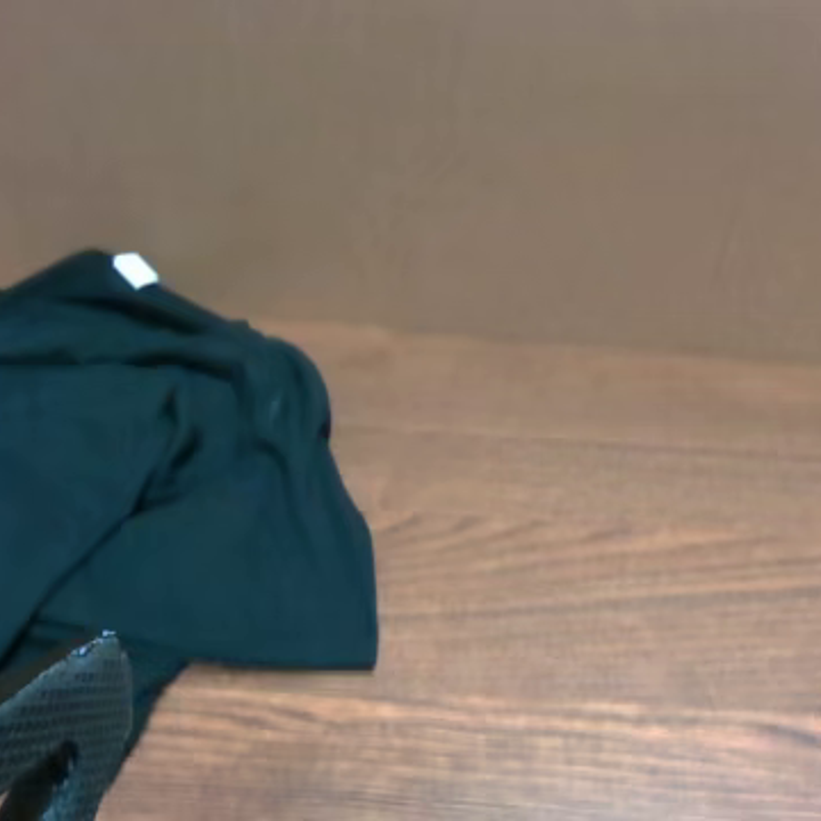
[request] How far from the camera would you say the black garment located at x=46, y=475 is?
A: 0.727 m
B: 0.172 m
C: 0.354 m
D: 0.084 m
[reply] C
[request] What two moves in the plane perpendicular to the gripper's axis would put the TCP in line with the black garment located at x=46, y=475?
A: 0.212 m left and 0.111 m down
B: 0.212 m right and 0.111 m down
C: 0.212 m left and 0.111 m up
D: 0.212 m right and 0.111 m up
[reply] A
